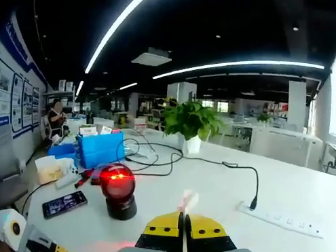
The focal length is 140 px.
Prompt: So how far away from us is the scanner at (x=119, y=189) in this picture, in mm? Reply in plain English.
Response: The camera is separated from the scanner at (x=119, y=189) by 295 mm.

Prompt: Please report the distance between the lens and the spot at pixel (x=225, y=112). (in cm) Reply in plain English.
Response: Looking through the camera, the spot at pixel (x=225, y=112) is about 519.6 cm away.

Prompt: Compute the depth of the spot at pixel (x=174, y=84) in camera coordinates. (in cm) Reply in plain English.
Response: Measured from the camera, the spot at pixel (x=174, y=84) is 572.2 cm away.

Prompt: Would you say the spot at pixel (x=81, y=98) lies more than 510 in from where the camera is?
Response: no

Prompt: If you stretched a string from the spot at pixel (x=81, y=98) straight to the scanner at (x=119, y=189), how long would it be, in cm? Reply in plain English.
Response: Straight-line distance, the spot at pixel (x=81, y=98) to the scanner at (x=119, y=189): 678.2 cm.

